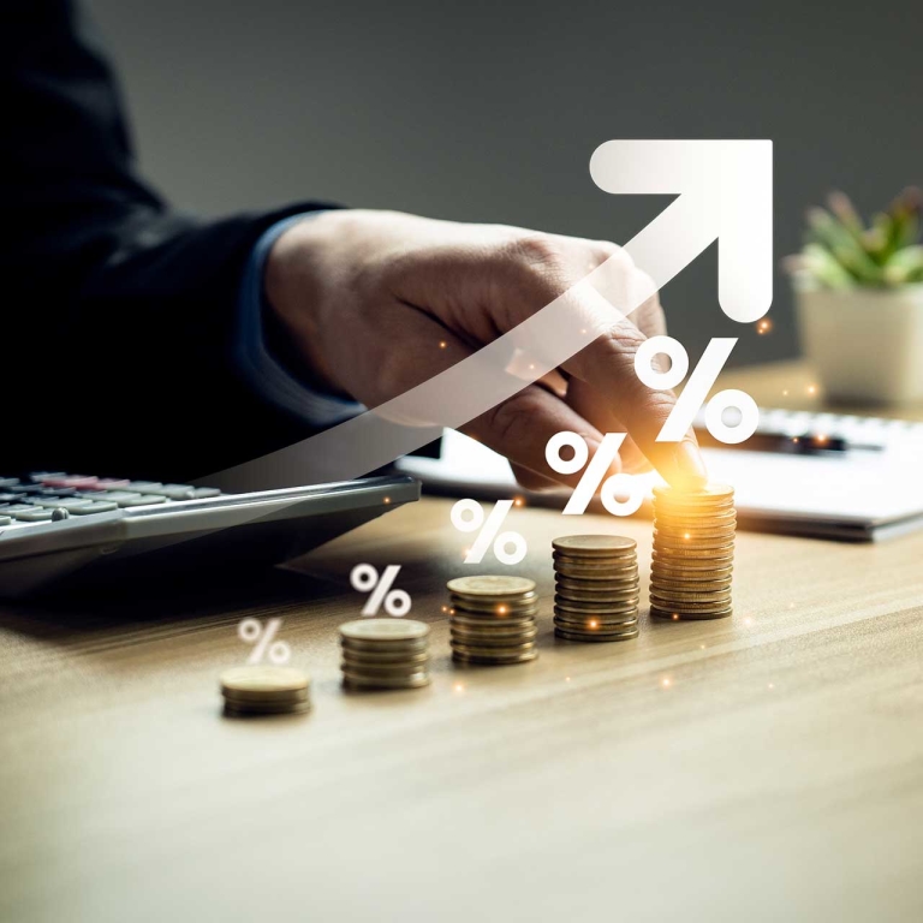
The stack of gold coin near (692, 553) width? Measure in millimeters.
21 mm.
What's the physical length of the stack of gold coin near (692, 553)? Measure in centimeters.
3.4 cm.
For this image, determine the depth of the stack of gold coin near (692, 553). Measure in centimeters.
51.9 cm.
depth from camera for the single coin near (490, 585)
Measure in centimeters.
49.1 cm.
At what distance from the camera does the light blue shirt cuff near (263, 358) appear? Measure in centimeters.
67.5 cm.
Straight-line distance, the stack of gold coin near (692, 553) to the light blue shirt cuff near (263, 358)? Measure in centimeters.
21.2 cm.
